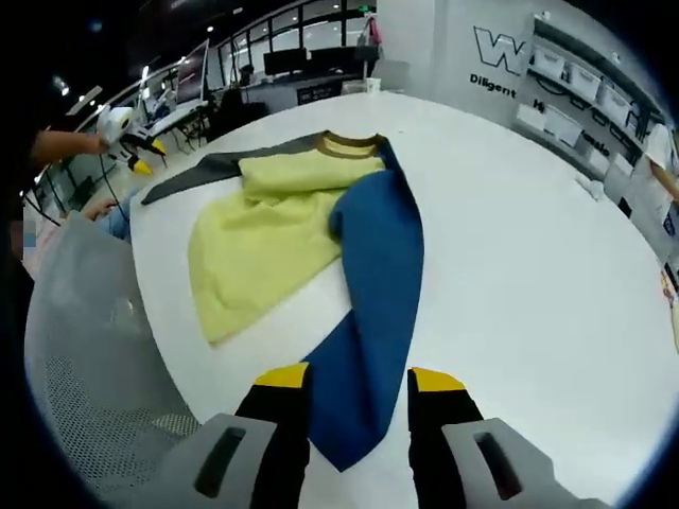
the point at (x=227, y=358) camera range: 16.1 cm
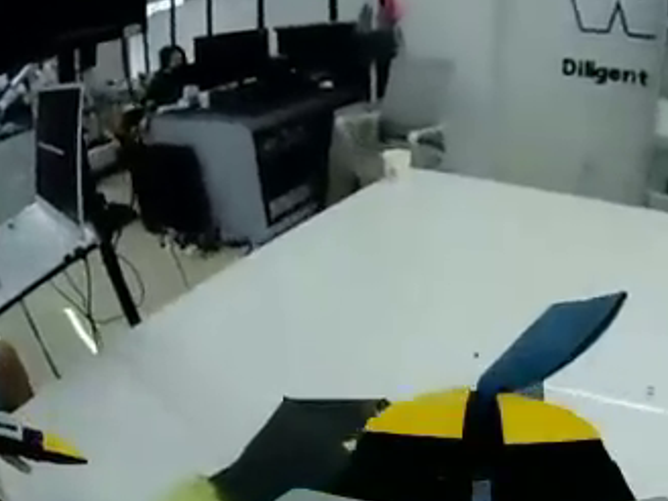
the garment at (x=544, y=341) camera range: 12.3 cm
